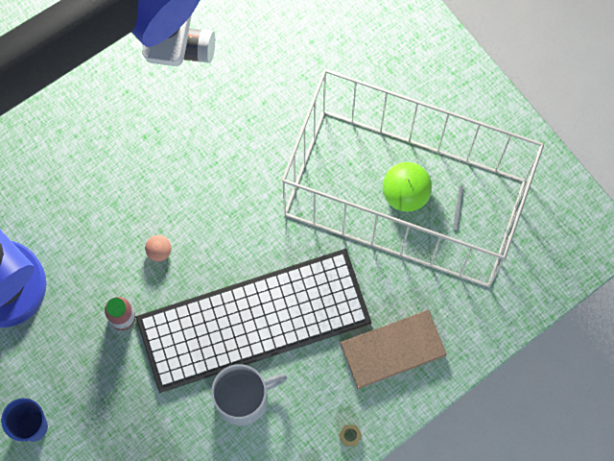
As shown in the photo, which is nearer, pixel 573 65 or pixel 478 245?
pixel 478 245

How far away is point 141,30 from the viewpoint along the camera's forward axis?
6.560ft

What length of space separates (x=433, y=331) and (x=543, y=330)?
0.181 metres

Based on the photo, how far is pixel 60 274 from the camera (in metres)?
2.536

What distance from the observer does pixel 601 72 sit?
3.433 m

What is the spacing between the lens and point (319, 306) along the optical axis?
8.219 ft

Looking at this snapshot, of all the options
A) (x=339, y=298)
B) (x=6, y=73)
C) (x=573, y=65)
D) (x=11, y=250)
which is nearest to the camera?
(x=6, y=73)

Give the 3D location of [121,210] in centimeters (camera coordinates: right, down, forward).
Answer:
(-30.5, -3.2, 256.1)

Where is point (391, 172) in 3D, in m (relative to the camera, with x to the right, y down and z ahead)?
(0.137, -0.094, 2.512)

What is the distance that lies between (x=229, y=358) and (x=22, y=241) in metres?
0.395

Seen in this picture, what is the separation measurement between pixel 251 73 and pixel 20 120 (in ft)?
1.293

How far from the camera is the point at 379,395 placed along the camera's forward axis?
97.93 inches

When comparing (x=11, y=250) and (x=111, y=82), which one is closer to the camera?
(x=11, y=250)

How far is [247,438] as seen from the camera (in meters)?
2.471

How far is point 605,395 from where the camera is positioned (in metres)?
3.259

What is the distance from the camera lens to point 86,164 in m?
2.581

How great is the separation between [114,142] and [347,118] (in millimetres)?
390

